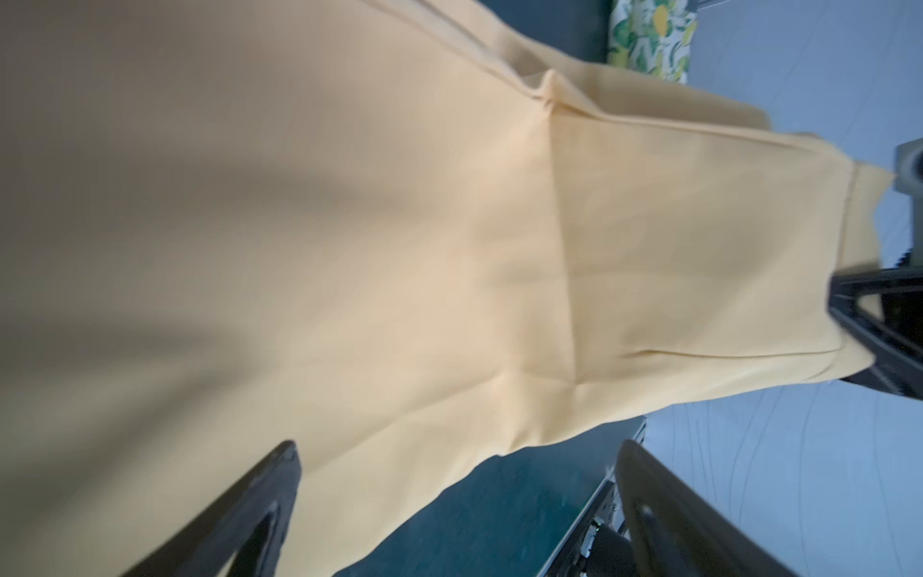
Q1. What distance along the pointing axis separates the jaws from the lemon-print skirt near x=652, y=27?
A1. 26.0 centimetres

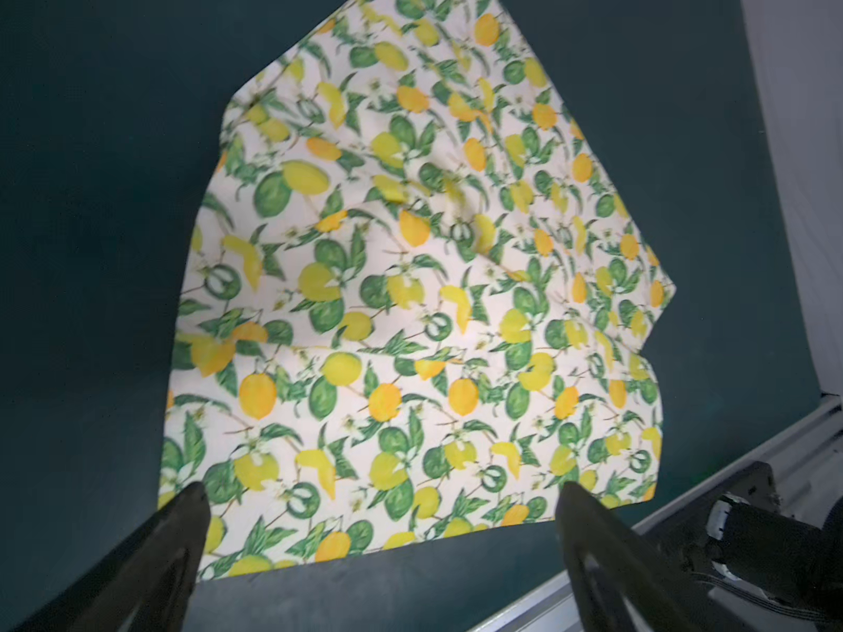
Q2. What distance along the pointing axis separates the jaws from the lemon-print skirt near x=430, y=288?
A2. 14.7 centimetres

